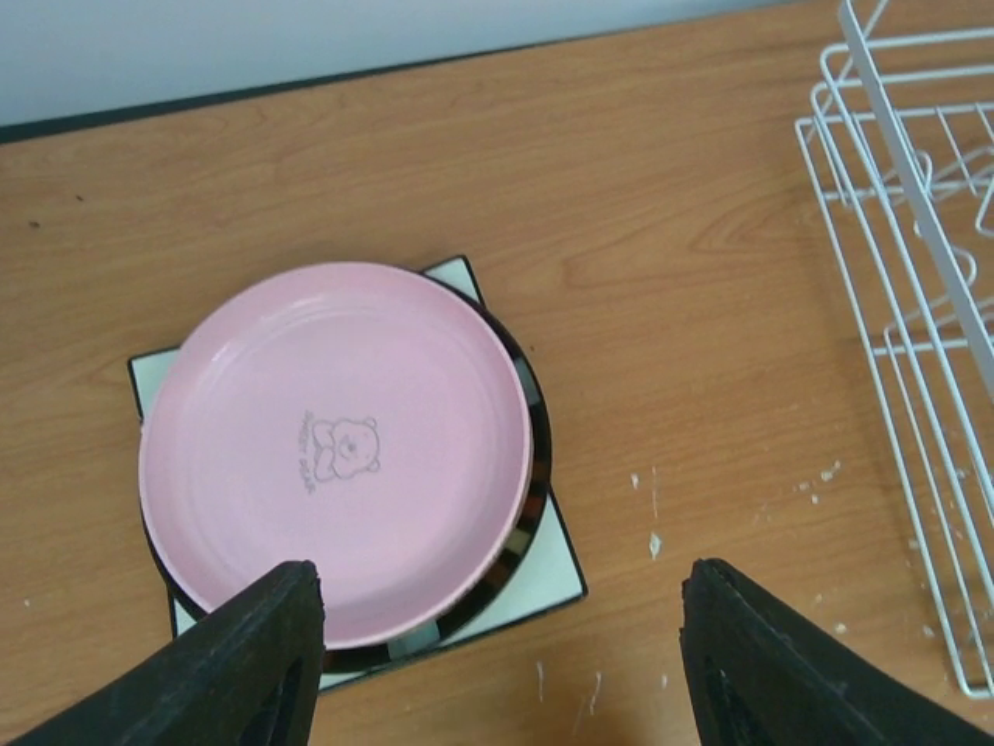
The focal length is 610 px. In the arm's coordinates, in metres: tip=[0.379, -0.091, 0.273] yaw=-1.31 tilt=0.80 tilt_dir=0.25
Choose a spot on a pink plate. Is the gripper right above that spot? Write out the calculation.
Pink plate: at (336, 423)
Going straight down, the gripper lands at: (495, 607)
Offset right in the image ≈ -0.088 m
Offset up in the image ≈ 0.095 m
Image right, in the arm's axes = (cos(yaw), sin(yaw)) = (cos(-1.31), sin(-1.31)) = (0.258, -0.966)
Image up, in the arm's axes = (-sin(yaw), cos(yaw)) = (0.966, 0.258)
Move = offset right · image right + offset up · image up = -0.088 · (0.258, -0.966) + 0.095 · (0.966, 0.258) = (0.069, 0.110) m
New position = tip + move = (0.379, -0.091) + (0.069, 0.110) = (0.448, 0.019) m
Distance to move = √(0.069² + 0.110²) = 0.130 m
Lined up (within 0.02 m)? 0.130 ≥ 0.02, so no
